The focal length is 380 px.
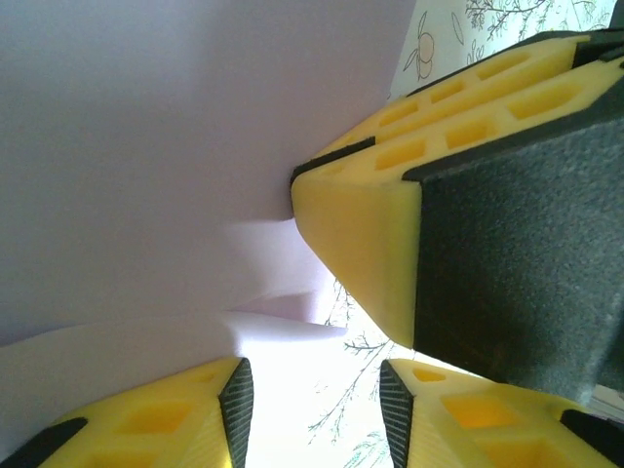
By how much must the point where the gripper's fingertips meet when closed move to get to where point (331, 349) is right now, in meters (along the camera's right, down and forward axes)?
(0.004, 0.003, 0.030)

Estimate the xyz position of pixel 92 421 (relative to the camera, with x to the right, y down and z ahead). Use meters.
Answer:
(-0.037, 0.031, 0.062)

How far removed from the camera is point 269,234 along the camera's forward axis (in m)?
0.09

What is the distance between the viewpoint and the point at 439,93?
90 mm

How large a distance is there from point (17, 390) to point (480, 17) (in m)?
0.17

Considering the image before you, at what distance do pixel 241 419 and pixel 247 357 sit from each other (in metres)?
0.01

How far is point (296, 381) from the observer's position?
0.11m

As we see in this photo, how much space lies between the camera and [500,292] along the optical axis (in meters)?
0.06

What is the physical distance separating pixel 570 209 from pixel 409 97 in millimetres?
56

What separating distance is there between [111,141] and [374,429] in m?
0.15

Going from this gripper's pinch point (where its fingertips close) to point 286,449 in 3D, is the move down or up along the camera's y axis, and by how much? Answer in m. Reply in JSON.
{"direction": "down", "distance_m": 0.033}

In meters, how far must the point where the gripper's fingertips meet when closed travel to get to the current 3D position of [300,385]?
0.03

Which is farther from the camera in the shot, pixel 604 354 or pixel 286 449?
pixel 286 449

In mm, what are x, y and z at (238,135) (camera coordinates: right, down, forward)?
(-16, -21, 79)

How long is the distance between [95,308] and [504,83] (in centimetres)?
8.7

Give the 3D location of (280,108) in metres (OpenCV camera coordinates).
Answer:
(-0.008, -0.028, 0.085)

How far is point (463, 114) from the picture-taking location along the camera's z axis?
0.07 m

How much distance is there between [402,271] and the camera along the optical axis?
64 millimetres

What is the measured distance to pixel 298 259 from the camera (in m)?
0.10

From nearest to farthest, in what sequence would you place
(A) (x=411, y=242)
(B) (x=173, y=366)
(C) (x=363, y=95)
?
1. (A) (x=411, y=242)
2. (B) (x=173, y=366)
3. (C) (x=363, y=95)

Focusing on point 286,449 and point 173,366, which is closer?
point 173,366

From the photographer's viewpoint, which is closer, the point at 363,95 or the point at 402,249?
the point at 402,249

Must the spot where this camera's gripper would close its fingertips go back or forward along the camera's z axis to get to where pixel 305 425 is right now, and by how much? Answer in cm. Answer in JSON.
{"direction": "forward", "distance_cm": 2.9}

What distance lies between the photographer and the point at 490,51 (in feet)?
0.50

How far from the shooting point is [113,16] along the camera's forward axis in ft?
0.19

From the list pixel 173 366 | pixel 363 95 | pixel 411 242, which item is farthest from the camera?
pixel 363 95
